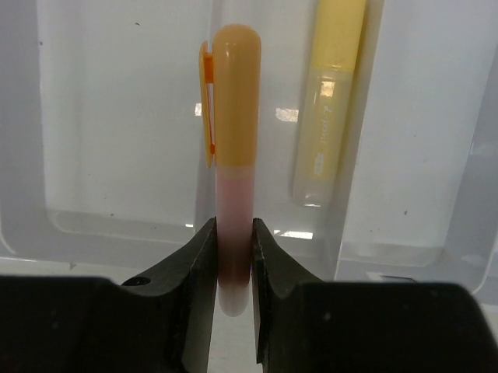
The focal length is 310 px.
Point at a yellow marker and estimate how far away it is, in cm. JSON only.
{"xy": [339, 17], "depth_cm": 15.1}
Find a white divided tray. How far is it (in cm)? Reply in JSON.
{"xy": [106, 180], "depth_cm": 18.9}
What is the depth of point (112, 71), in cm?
17.4
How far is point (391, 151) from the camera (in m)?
0.18
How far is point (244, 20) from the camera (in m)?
0.17
